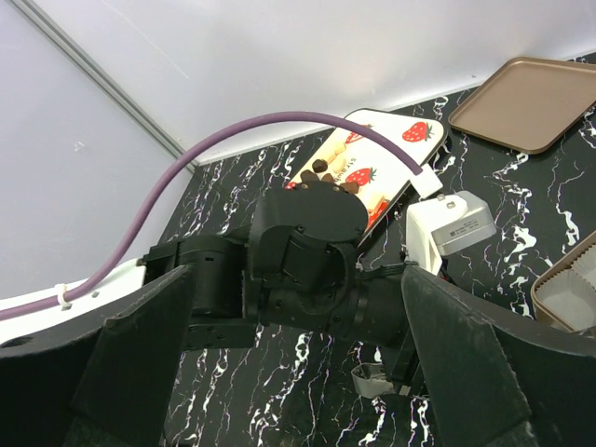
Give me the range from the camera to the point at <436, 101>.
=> 72.6 cm
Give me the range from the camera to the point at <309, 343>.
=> 55.7 cm
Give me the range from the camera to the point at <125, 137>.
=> 99.0 cm
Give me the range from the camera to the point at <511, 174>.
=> 54.5 cm
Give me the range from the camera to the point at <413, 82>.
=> 75.2 cm
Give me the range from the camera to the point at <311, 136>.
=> 89.0 cm
